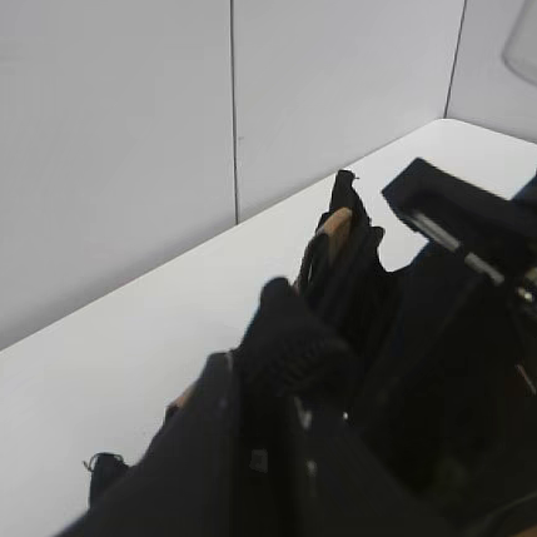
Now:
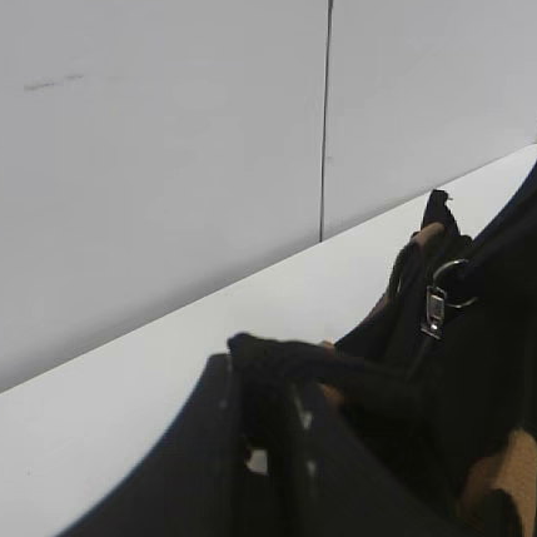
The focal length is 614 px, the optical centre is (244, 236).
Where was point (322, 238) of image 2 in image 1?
[238, 220]
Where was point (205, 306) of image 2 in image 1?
[121, 297]
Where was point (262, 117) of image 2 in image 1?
[169, 96]
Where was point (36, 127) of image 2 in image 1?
out of view
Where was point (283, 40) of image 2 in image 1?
[186, 15]
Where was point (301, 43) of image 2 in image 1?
[205, 18]
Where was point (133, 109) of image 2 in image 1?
[26, 91]
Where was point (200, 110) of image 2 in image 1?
[102, 91]
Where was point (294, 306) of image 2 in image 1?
[214, 291]
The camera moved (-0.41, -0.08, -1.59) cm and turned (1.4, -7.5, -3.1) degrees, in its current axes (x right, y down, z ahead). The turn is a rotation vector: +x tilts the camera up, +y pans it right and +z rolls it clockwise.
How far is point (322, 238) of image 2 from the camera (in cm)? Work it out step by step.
Same point in image 1: (238, 220)
Lens distortion: small
With the camera's turn undone = (238, 220) rotated by (-1.4, 7.5, 3.1) degrees = (319, 237)
Disparity in x = 319 - 322 = -3 px, too small to triangulate
Estimated depth: about 61.2 cm
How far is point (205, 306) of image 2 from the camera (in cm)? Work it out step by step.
Same point in image 1: (121, 297)
Lens distortion: small
With the camera's turn undone = (121, 297) rotated by (-1.4, 7.5, 3.1) degrees = (199, 306)
Disparity in x = 199 - 205 = -6 px, too small to triangulate
Estimated depth: about 51.1 cm
